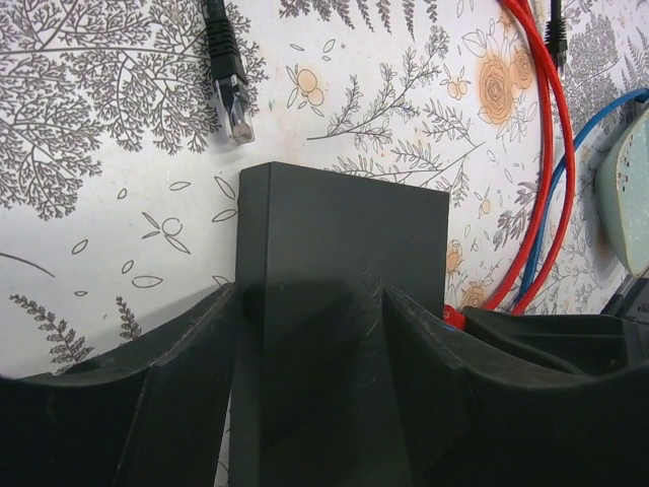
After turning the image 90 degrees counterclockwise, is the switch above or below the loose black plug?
above
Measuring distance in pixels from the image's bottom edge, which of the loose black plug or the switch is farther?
the loose black plug
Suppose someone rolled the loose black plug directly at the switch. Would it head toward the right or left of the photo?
right
